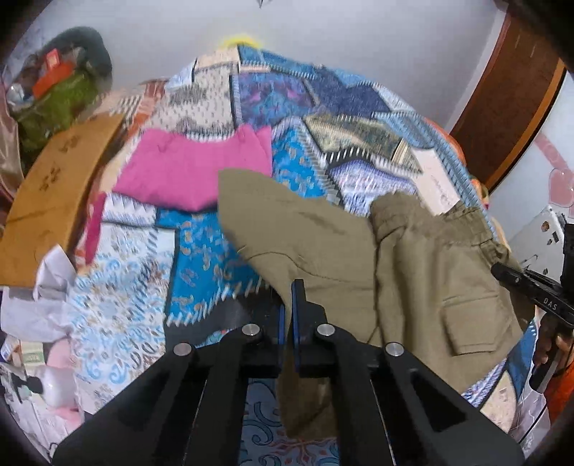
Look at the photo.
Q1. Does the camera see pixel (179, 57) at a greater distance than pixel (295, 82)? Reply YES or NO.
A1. YES

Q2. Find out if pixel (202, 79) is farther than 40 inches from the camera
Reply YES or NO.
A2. NO

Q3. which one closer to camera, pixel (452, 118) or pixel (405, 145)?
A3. Pixel (405, 145) is closer to the camera.

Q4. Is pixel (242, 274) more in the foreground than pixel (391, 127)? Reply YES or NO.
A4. YES

